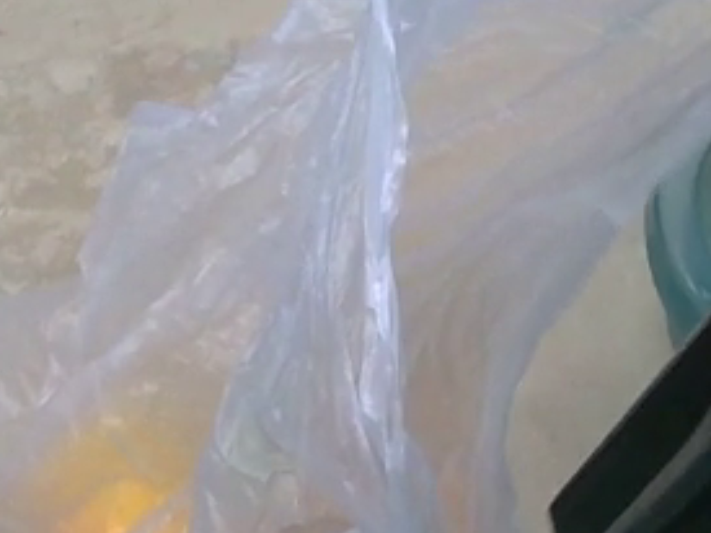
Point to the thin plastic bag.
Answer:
(345, 291)

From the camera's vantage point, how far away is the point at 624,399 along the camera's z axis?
0.44 metres

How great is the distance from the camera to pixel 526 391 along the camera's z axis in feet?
1.44

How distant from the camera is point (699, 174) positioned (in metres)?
0.41

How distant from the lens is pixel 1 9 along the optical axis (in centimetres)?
52.8

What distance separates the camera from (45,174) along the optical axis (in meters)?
0.48
